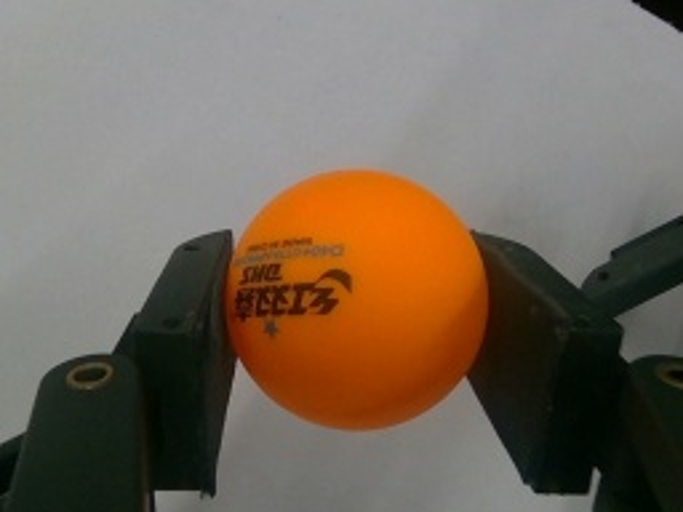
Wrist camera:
The ball at pixel (356, 300) and the spot at (452, 62): which one is nearer to the camera? Tell me briefly.

The ball at pixel (356, 300) is closest.

how far away is the spot at (132, 206) from the ball at pixel (356, 300)
Measure in centimeters. Tell me briefly.

Roughly 11.3 cm in a straight line.

Next: the spot at (62, 89) or the spot at (361, 268), which is closer to the camera? Tell me briefly.

The spot at (361, 268), I think.

Compute the norm of the vector from the spot at (452, 62) to the spot at (494, 73). Measure in centimeters. Tell me briefly.

Roughly 2.0 cm.

Say the depth of the spot at (494, 73). Measure in centimeters. Tell me briefly.

The camera is 25.2 cm from the spot at (494, 73).

What depth would a depth sensor at the camera report for the spot at (556, 25), in centimeters? Tell me briefly.

About 28.2 cm.

Estimate how far from the lens the spot at (132, 206) is. Measure in centimeters. Tell me briefly.

I'd estimate 16.8 cm.

distance from camera to the spot at (137, 110), in centimeters? Tell me briefly.

Roughly 18.4 cm.

